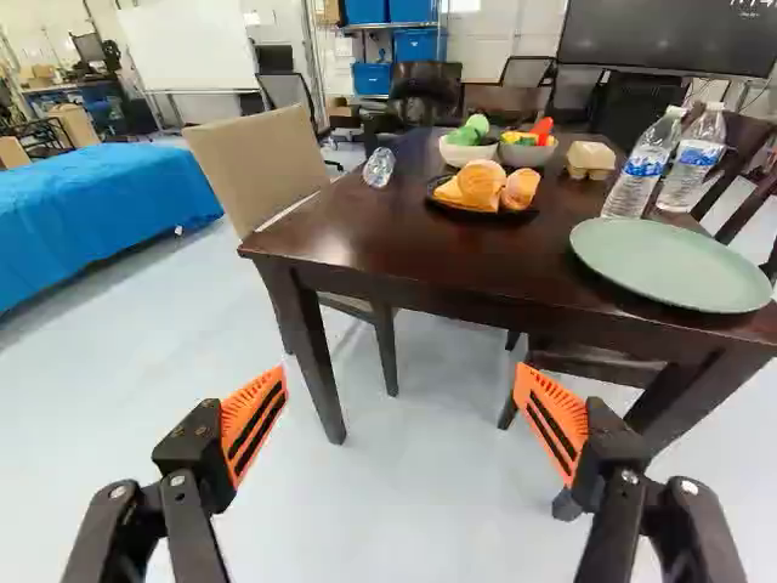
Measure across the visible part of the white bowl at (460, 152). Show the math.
Actual size ~ 14.4 cm
Edges: (440, 150), (493, 157)
Size in the image = sqrt((493 - 440)**2 + (157 - 150)**2) = 53 px
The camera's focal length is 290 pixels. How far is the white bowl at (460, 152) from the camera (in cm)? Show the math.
Distance from the camera = focal length * actual size / size in the image = 290 * 14.4 / 53 = 78.8 cm
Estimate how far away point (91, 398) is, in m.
1.01
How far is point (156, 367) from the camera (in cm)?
112.9
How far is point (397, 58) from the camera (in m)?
2.92
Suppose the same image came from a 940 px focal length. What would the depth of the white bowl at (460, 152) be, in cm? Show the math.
Distance from the camera = focal length * actual size / size in the image = 940 * 14.4 / 53 = 255.4 cm
